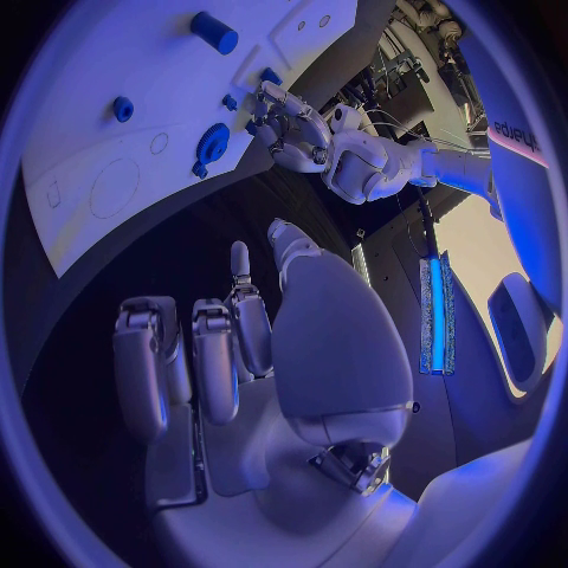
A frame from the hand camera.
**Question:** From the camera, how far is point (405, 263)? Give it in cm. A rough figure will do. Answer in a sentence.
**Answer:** Along the camera's viewing axis, point (405, 263) is 161 centimetres out.

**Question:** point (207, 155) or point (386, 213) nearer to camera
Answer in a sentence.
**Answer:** In this photo, of point (207, 155) and point (386, 213), the one closer to the camera is point (207, 155).

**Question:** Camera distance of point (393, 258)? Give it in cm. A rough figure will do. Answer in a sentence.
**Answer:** The camera depth at point (393, 258) is 178 centimetres.

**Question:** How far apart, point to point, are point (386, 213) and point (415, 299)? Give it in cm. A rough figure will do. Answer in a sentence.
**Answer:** A straight line from point (386, 213) to point (415, 299) would be 142 centimetres long.

